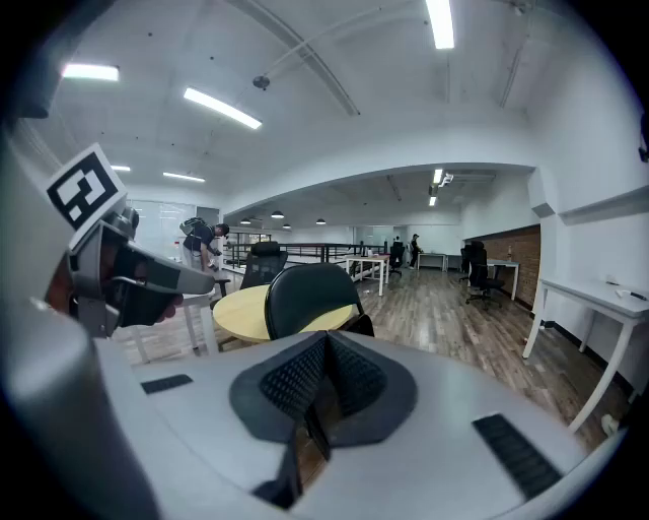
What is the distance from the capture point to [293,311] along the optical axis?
44.5cm

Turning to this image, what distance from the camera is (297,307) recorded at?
464mm

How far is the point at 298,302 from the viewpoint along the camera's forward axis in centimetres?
47.4

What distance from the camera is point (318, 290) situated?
55.9 centimetres

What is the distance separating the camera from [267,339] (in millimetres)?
388

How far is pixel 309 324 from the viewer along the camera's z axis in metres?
0.490
